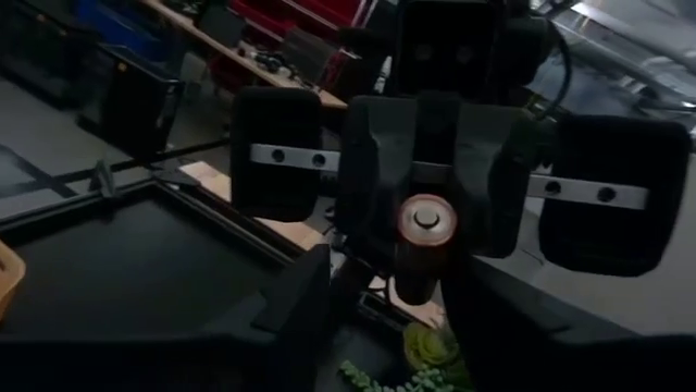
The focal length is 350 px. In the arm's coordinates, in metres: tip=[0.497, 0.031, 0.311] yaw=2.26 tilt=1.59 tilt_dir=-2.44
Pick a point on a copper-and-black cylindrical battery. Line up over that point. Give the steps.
Copper-and-black cylindrical battery: at (420, 245)
Where the gripper would land: below the picture
Gap right in the picture ≈ -0.001 m
Gap up in the picture ≈ -0.020 m, ignoring height (the point only appears above the landing spot because of the viewpoint)
Picture right, in the arm's axes = (cos(yaw), sin(yaw)) = (cos(2.26), sin(2.26)) = (-0.636, 0.772)
Picture up, in the arm's axes = (-sin(yaw), cos(yaw)) = (-0.772, -0.636)
Move = gap right * picture right + gap up * picture up = -0.001 * (-0.636, 0.772) + (-0.020) * (-0.772, -0.636) = (0.016, 0.012) m
New position = tip + move = (0.497, 0.031) + (0.016, 0.012) = (0.513, 0.043) m
Distance to move = sqrt(0.016^2 + 0.012^2) = 0.02000 m
Lined up to begin with (within 0.02 m)? 0.02000 >= 0.02, so no
